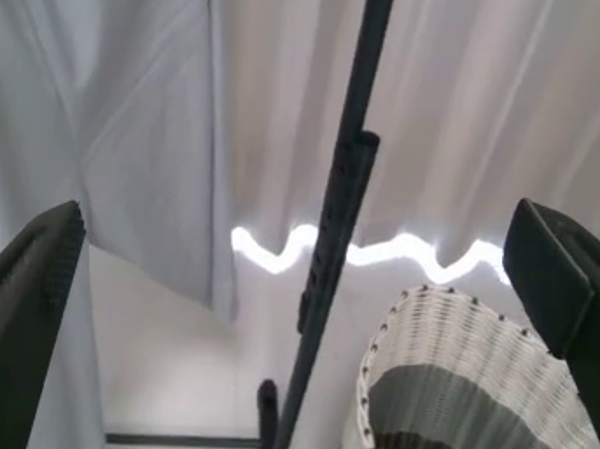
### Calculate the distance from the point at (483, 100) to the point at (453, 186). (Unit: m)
0.226 m

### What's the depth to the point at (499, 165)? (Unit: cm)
132.3 cm

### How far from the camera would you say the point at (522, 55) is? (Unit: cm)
113.6 cm

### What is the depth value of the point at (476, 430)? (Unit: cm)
91.2 cm

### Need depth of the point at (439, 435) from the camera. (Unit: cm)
94.0 cm

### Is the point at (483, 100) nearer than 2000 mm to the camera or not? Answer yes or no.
yes

